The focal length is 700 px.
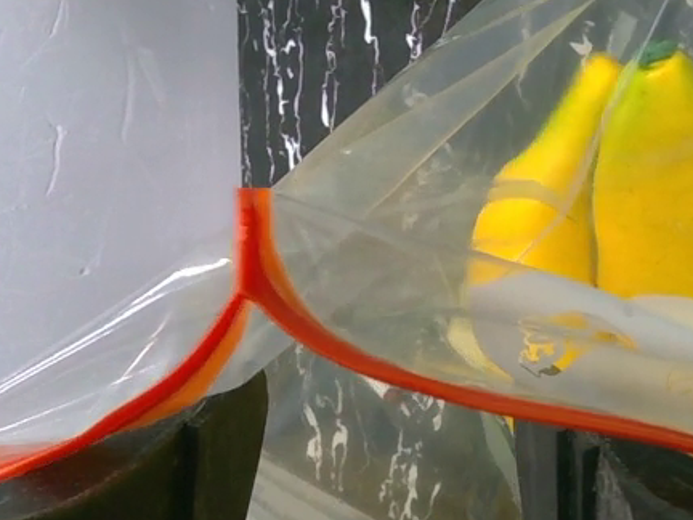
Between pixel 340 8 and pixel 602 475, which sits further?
pixel 340 8

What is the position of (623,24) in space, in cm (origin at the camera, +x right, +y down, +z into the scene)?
(12.3, -10.4, 30.1)

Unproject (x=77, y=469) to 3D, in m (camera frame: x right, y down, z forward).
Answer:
(-0.033, 0.026, 0.089)

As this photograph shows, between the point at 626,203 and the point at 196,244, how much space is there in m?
0.511

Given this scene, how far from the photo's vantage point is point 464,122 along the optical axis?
390 millimetres

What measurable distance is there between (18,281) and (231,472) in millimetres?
538

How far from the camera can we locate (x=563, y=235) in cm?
22.2

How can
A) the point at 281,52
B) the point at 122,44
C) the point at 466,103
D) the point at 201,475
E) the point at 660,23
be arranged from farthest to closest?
the point at 122,44, the point at 281,52, the point at 466,103, the point at 660,23, the point at 201,475

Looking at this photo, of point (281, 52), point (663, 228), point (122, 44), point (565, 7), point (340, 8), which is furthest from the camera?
point (122, 44)

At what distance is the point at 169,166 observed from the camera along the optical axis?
65.6 centimetres

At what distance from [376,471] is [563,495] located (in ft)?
1.318

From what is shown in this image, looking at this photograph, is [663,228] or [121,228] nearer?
[663,228]

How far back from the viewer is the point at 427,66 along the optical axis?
1.368 ft

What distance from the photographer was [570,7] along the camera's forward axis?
0.325 meters

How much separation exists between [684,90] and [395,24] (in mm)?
262

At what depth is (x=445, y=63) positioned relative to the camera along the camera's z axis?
40.4 cm

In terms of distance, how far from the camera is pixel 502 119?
14.33 inches

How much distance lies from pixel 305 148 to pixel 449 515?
291 mm

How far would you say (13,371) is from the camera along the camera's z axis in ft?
1.963

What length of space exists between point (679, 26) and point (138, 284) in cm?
50.4

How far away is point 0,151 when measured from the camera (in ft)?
1.930

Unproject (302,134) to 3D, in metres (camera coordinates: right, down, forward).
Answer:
(-0.032, -0.096, 0.549)
